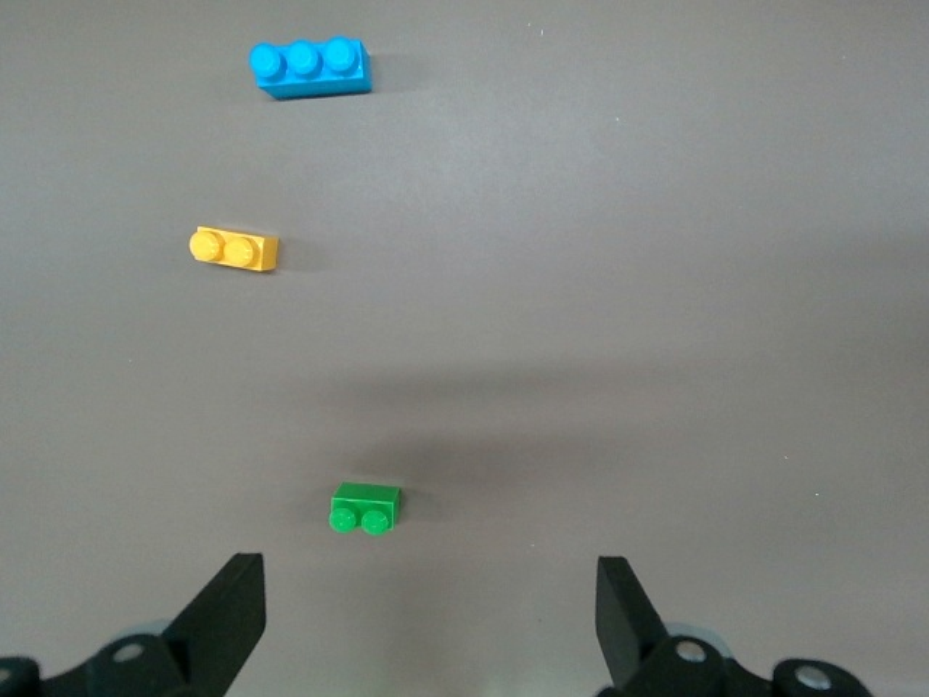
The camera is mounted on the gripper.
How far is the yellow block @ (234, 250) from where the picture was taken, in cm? Somewhere near 50.2 cm.
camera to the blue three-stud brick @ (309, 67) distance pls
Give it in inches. 18.5 in or so.
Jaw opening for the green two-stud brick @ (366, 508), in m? Roughly 0.069 m.
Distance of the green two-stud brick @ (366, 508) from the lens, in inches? Looks like 21.8 in.
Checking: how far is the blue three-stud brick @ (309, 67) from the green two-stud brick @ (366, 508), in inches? They're about 15.9 in apart.
